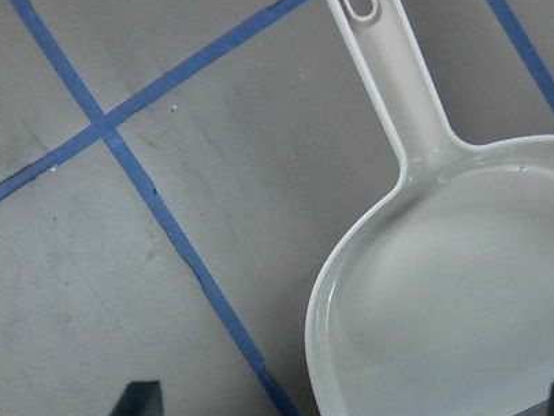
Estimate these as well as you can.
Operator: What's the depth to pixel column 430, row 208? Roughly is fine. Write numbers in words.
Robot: thirty-eight centimetres
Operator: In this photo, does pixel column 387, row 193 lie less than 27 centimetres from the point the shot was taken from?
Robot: no
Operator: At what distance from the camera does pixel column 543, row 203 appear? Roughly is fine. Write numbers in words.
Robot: thirty-seven centimetres
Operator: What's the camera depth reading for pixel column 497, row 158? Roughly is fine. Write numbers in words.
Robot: thirty-seven centimetres
